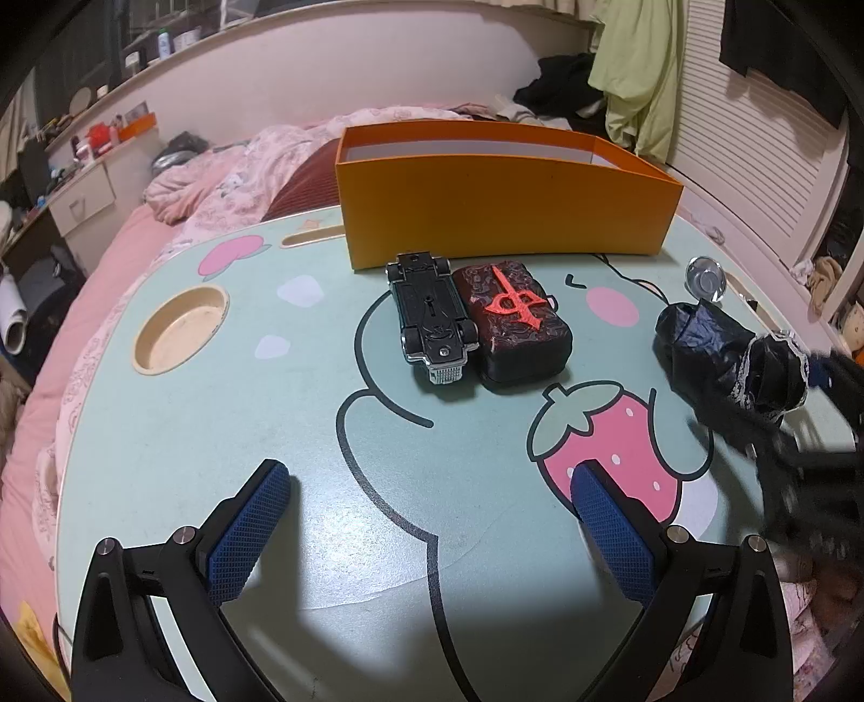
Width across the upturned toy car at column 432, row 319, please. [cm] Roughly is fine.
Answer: about 3 cm
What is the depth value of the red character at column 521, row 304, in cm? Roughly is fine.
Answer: about 13 cm
